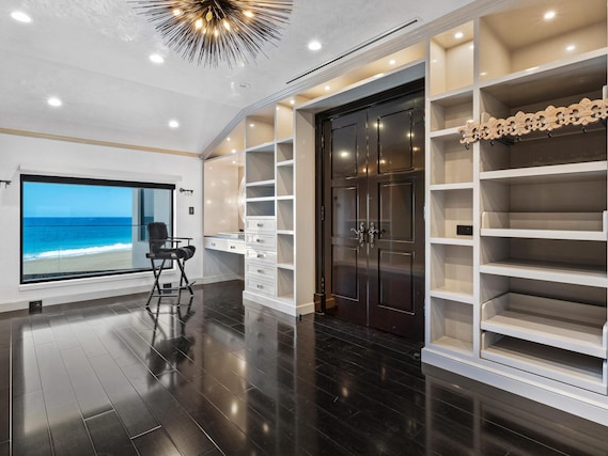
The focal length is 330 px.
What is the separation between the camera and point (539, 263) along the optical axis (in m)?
2.38

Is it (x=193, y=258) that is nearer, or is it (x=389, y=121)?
(x=389, y=121)

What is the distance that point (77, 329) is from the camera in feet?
11.7

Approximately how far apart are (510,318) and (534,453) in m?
0.95

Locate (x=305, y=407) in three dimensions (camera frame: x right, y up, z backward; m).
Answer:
(0.01, -1.12, -2.05)

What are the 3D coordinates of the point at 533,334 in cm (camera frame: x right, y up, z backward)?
(149, -69, -211)

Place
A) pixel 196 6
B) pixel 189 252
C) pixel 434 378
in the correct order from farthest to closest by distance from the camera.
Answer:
pixel 189 252, pixel 434 378, pixel 196 6

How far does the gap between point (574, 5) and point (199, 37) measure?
251 cm

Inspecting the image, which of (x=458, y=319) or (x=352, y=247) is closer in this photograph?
(x=458, y=319)

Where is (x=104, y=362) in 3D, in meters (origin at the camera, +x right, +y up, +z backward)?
(-1.65, -1.11, -2.72)

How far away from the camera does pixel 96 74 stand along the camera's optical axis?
12.0ft

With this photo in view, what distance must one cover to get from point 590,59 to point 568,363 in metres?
1.87

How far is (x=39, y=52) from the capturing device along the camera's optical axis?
310cm

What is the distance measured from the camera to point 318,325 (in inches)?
145

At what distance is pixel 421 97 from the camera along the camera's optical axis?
3.02 metres

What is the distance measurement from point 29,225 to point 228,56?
12.5ft

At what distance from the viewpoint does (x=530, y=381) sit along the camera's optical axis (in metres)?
2.12

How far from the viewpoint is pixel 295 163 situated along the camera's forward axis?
4.01m

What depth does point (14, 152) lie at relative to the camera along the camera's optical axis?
4.34 meters

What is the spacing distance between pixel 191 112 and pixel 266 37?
2438 mm

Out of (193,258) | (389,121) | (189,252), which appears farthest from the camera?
(193,258)

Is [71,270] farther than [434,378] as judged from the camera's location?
Yes

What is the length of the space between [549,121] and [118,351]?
12.3 feet
